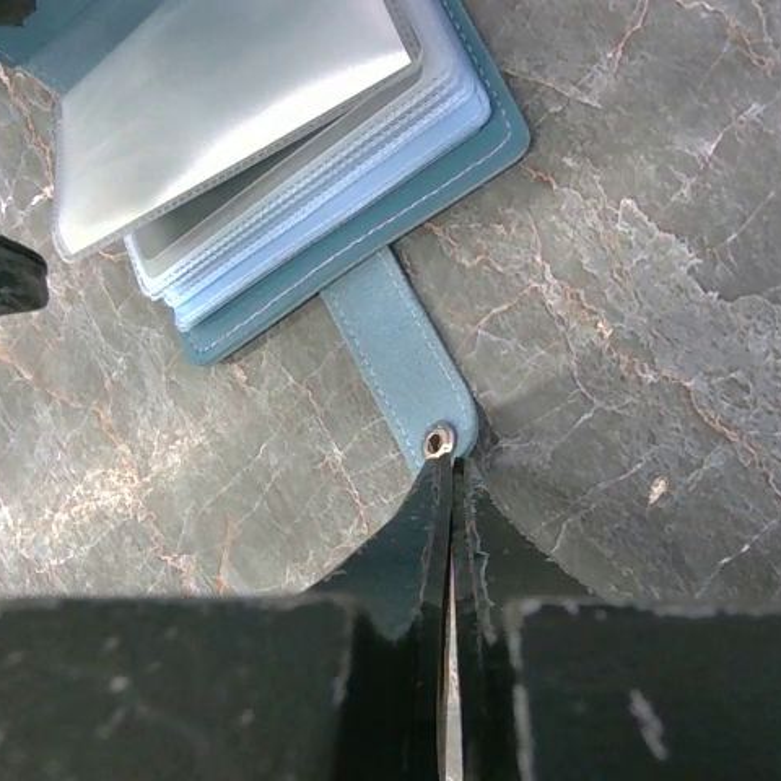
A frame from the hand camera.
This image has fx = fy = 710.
the shiny grey card at [236, 72] lateral side	left
estimated depth of the shiny grey card at [236, 72]	15.1 cm
